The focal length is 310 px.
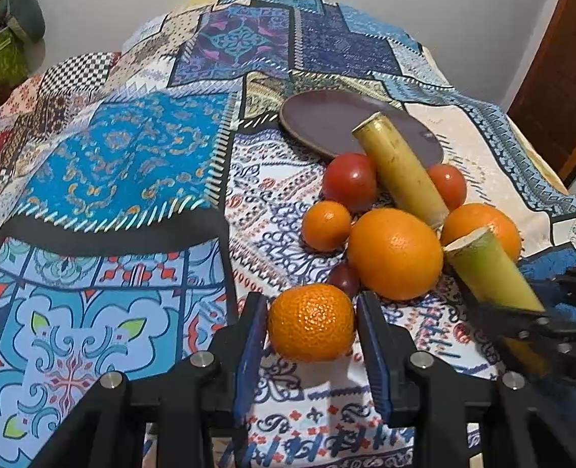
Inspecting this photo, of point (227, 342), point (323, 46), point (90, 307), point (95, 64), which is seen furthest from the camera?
point (95, 64)

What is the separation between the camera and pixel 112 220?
221mm

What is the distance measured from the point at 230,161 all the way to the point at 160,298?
0.16 meters

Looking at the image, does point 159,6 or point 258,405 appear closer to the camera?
point 258,405

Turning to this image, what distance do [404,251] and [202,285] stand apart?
121 millimetres

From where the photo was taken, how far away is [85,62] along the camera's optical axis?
64.0 cm

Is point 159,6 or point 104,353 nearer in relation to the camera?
point 104,353

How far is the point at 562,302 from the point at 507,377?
0.15 meters

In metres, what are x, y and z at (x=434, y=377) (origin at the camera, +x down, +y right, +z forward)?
(0.038, 0.037, 0.068)

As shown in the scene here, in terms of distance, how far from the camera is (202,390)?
0.236 feet

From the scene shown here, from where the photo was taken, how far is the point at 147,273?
187mm

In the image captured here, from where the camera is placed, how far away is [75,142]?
0.27 m

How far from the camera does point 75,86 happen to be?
2.063 ft

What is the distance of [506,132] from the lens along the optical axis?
372 millimetres

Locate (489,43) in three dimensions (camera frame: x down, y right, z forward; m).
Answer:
(-1.245, 1.290, 1.425)

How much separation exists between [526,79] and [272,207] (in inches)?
95.01

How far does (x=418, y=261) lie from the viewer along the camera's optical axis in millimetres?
167

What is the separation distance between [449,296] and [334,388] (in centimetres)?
10.7

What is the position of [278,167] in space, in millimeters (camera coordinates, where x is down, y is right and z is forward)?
(-61, -9, 285)

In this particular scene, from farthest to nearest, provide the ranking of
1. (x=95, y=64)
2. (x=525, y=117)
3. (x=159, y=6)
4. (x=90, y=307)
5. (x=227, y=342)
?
(x=525, y=117) > (x=159, y=6) > (x=95, y=64) > (x=90, y=307) > (x=227, y=342)

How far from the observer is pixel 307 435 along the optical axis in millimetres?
120

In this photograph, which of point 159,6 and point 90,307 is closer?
point 90,307

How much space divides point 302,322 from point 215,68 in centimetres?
45.8
